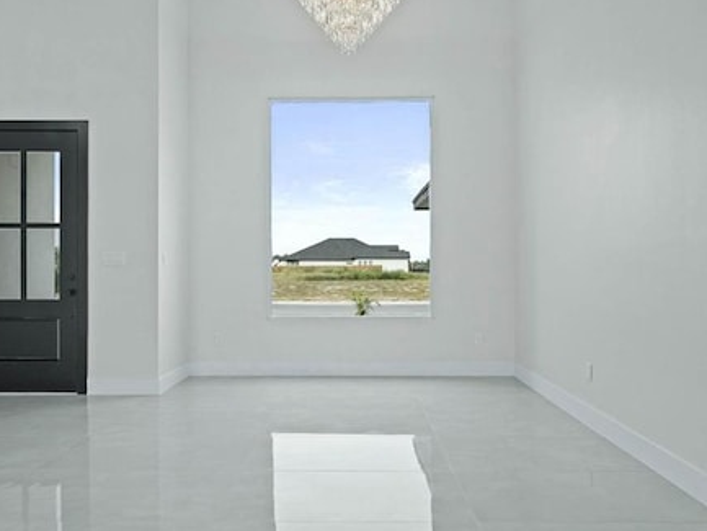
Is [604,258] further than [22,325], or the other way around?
[22,325]

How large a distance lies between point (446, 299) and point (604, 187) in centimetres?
288

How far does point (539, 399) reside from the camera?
604 cm

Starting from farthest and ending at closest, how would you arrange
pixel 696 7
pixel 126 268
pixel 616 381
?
1. pixel 126 268
2. pixel 616 381
3. pixel 696 7

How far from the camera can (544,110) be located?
6117 millimetres

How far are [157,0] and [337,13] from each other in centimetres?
224

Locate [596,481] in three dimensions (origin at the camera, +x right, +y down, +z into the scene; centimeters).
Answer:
(125, 111, 373)

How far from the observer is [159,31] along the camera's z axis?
633 cm

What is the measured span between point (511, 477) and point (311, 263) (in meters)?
4.33

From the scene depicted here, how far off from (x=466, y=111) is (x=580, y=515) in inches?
193

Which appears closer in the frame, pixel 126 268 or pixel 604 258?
pixel 604 258

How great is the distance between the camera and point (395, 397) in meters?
6.14

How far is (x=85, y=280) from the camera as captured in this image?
6.32 metres

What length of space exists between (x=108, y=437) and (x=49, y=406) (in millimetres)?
1349

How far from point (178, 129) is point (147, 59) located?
0.83 metres

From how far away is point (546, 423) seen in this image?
5.11 meters

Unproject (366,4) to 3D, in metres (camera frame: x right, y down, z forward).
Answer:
(0.09, -1.73, 4.79)

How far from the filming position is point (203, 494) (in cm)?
353

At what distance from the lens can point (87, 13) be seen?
249 inches

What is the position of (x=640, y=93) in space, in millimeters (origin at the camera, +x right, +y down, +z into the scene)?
(1616, -964, 4073)

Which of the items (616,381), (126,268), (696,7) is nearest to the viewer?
(696,7)

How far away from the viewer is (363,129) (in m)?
7.80

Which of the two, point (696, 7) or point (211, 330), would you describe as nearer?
point (696, 7)
